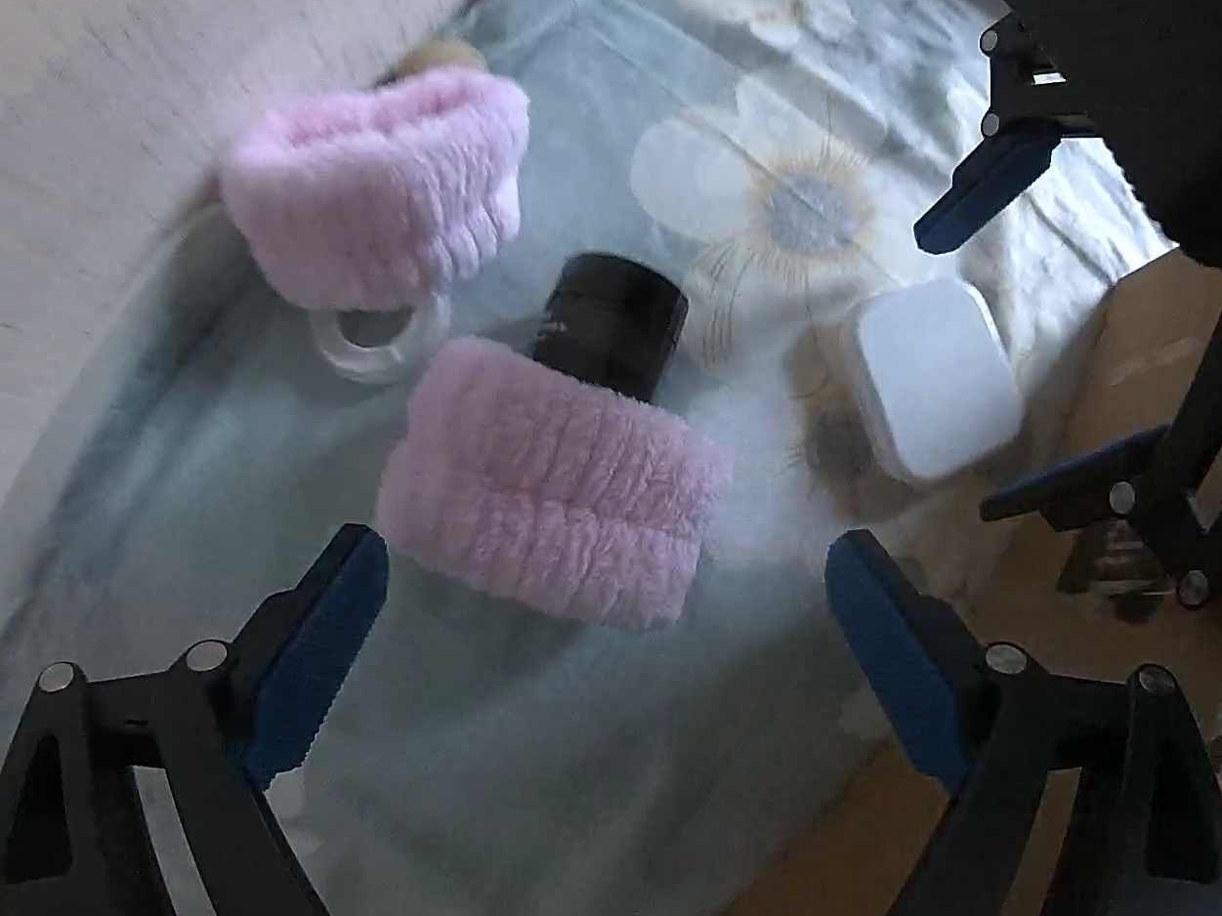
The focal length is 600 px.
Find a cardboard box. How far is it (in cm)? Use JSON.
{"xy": [813, 883], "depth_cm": 11.5}
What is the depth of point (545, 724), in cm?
13.7
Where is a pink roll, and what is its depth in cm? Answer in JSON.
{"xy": [536, 485], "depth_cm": 12.1}
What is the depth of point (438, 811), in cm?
12.7
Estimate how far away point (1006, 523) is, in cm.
16.1
